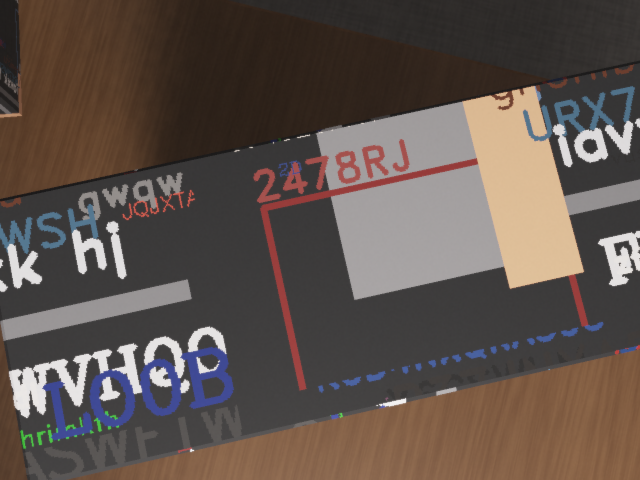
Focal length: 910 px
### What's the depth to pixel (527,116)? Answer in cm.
19.1 centimeters.

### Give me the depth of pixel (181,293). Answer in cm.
18.5 centimeters.

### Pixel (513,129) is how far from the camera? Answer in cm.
19.0 centimeters.

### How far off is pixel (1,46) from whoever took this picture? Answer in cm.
38.4 centimeters.

